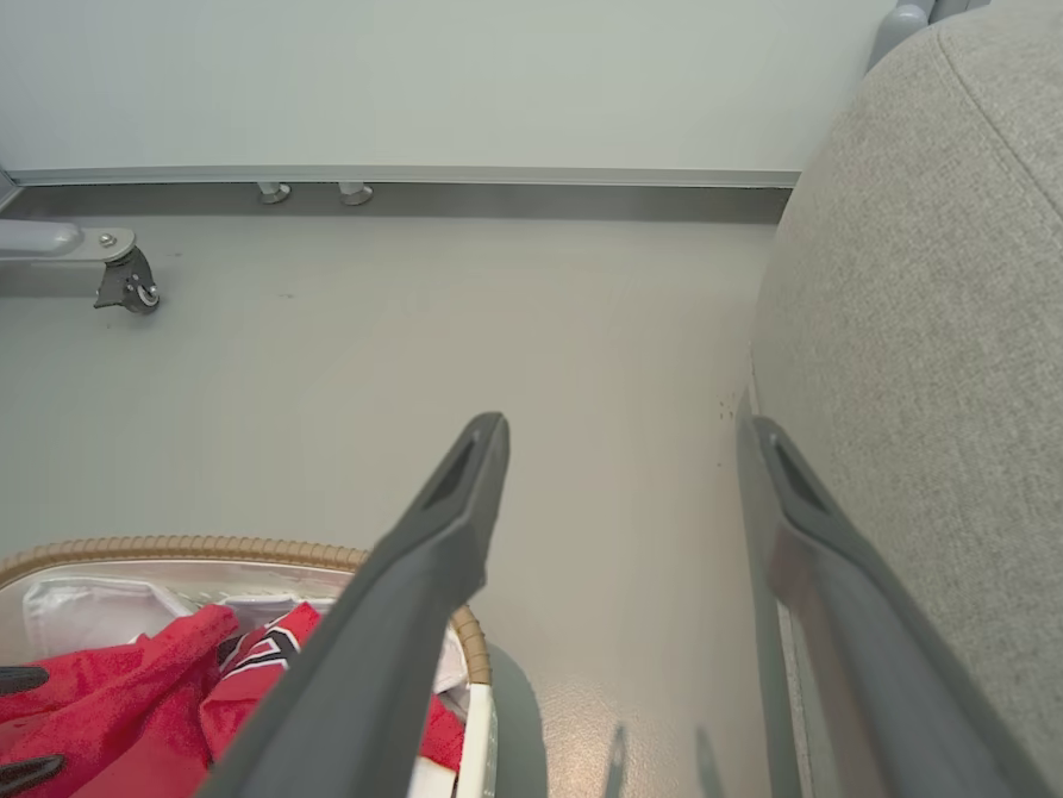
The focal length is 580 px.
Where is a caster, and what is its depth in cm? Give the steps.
Pixel: (129, 288)
Edges: (126, 308), (135, 247)
Span in the image = sqrt((135 - 126)^2 + (308 - 247)^2) = 62 px
Physical span: about 6.0 cm
Depth = focal length * physical span / span in the image = 580 * 6.0 / 62 = 56.1 cm
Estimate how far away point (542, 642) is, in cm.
37.6
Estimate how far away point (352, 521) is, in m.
0.430
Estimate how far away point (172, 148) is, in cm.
56.7
